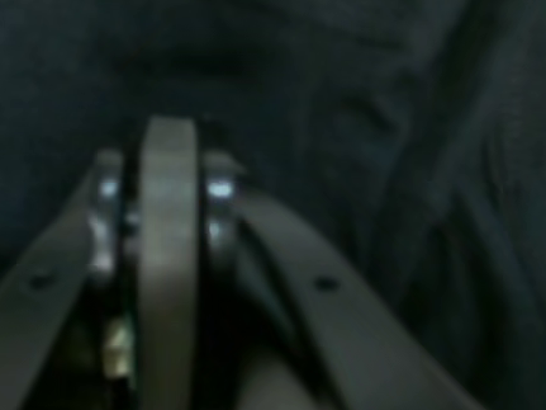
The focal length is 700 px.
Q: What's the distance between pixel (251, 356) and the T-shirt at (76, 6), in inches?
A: 4.1 inches
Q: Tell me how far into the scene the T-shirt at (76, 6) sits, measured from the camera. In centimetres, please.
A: 16.0 centimetres
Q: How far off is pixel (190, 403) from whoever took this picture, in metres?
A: 0.102 metres
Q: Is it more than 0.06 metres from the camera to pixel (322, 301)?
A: Yes
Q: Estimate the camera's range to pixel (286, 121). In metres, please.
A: 0.157 metres
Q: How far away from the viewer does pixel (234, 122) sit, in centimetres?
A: 15.9 centimetres
